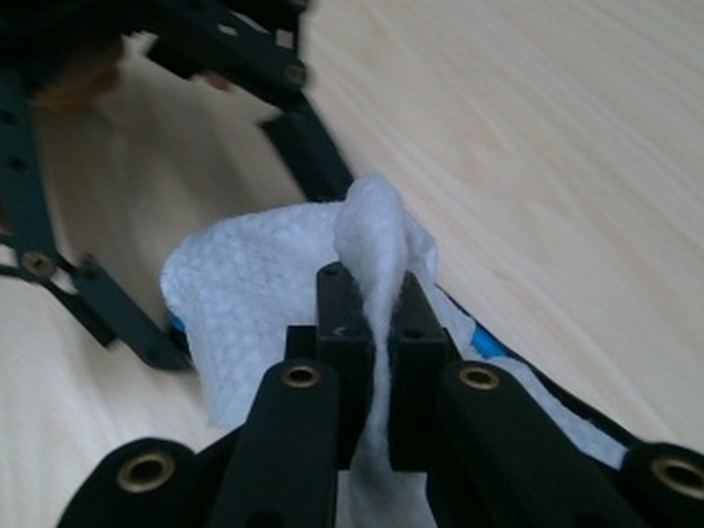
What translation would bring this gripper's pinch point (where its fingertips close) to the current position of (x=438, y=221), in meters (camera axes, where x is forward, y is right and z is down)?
(0.067, 0.032, -0.022)

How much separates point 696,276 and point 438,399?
15.3 cm

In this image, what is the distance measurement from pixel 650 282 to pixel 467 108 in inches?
3.88

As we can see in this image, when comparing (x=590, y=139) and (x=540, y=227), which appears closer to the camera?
(x=540, y=227)

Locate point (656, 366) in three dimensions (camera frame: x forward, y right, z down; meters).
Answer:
(0.158, 0.095, 0.032)

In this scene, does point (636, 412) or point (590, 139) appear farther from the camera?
point (590, 139)

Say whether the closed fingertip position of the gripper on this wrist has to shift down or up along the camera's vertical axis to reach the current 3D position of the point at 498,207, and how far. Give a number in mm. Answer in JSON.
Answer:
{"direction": "up", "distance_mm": 28}

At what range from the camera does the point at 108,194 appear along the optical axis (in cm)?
17.4

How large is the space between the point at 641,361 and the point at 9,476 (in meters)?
0.191

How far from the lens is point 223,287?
0.093m

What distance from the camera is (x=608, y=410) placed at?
14.9 centimetres

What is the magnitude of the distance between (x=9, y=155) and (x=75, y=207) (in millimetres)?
75

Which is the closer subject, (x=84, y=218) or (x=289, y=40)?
(x=289, y=40)

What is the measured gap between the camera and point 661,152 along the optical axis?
206 mm

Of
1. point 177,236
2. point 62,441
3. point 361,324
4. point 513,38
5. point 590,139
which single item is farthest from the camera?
point 513,38

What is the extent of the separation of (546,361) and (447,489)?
0.328 feet

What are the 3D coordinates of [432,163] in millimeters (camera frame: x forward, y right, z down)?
(194, 32, -40)

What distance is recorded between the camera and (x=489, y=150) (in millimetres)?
200

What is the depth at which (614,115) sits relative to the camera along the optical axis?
216mm

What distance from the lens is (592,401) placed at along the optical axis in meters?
0.150

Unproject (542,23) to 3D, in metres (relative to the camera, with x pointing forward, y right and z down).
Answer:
(0.247, 0.095, -0.121)

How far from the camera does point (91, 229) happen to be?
0.166 meters

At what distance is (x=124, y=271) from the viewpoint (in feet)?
0.520

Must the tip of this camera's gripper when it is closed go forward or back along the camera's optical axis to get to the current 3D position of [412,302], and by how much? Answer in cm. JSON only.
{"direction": "back", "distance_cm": 3.0}

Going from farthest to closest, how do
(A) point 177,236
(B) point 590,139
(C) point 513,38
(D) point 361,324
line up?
(C) point 513,38
(B) point 590,139
(A) point 177,236
(D) point 361,324

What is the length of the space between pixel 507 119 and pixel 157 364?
170 mm

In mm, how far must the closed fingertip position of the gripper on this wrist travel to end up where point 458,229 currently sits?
79
